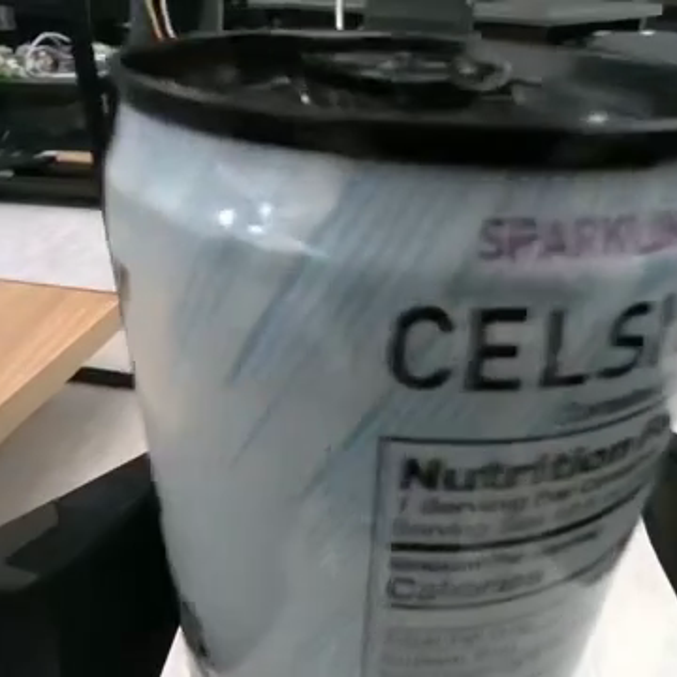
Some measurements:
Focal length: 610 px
### Quick one: fingertip distance to the can located at (425,424)? (in inches) A rough figure will do. Answer in JSON.
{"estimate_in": 2}

